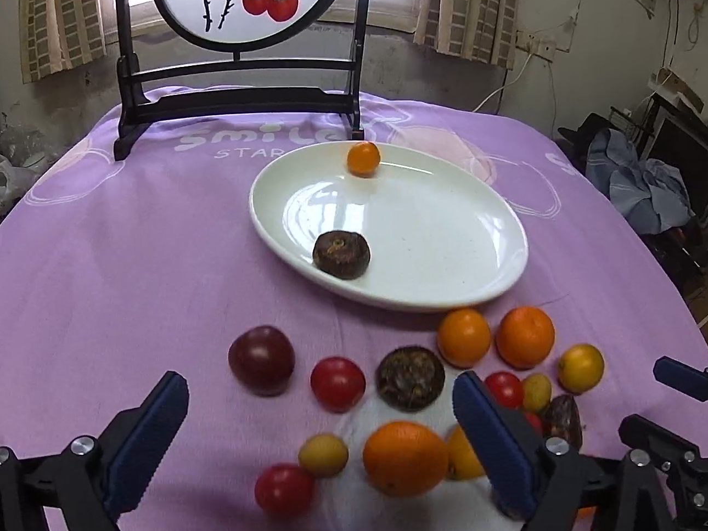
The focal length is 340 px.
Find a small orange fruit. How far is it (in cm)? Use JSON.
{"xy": [363, 157], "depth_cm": 35.0}
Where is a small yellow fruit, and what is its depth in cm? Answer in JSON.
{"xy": [322, 454], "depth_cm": 15.4}
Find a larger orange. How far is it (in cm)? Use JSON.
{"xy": [404, 457], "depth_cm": 14.0}
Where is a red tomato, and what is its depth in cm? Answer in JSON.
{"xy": [284, 490], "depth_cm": 13.7}
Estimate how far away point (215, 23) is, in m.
0.357
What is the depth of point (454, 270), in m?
0.272
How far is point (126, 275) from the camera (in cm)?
25.1
